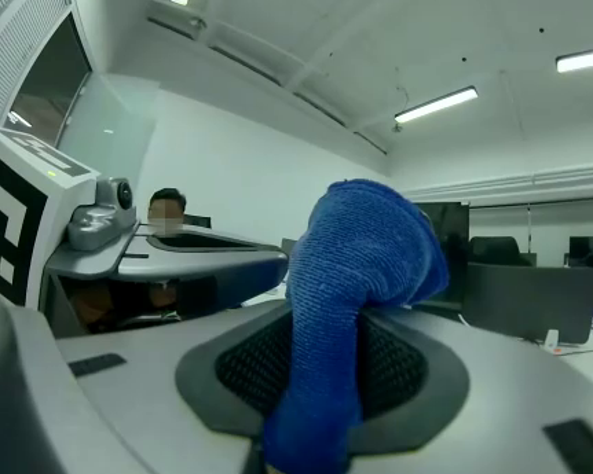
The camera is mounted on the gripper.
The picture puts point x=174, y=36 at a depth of 1.9 m.
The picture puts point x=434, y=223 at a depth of 0.6 m.
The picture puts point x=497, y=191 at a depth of 2.2 m.
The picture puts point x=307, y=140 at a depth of 3.0 m.
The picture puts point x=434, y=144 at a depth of 3.1 m.
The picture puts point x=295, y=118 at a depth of 2.9 m.
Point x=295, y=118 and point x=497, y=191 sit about 3.4 m from each other.
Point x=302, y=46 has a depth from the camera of 2.1 m.
